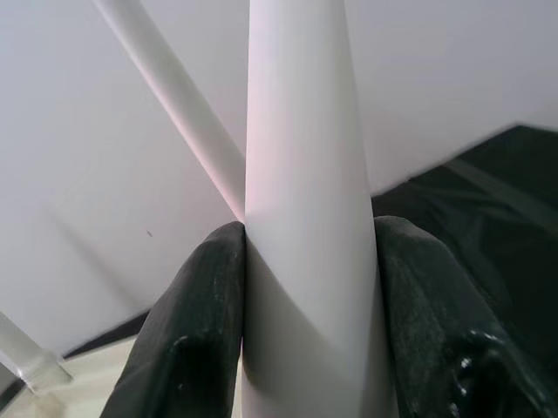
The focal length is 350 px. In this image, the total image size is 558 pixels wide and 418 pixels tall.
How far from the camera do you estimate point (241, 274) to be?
0.08m

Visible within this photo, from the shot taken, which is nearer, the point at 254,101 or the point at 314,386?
the point at 314,386

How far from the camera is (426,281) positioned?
61mm

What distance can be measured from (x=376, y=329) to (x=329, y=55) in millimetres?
67

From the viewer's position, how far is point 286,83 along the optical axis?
0.293 ft

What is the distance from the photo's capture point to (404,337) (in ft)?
0.22

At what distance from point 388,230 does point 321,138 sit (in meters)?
0.03

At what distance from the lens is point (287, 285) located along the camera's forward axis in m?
0.07

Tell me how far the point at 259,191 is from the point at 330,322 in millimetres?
33

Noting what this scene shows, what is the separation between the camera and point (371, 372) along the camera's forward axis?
70mm

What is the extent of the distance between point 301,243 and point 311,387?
28mm

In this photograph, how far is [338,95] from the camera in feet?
0.29

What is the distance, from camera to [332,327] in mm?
70

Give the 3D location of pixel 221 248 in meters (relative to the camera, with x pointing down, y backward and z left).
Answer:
(0.009, -0.073, 0.012)

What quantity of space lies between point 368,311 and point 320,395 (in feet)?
0.06

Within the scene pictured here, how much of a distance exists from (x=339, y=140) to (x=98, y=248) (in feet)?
1.94

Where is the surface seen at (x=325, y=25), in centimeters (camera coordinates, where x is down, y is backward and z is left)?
(-4.8, -9.3, -1.2)

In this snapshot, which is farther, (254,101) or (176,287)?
(254,101)

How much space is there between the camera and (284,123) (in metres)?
0.09

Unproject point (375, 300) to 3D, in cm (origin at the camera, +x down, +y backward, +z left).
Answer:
(2.0, -7.4, -2.0)
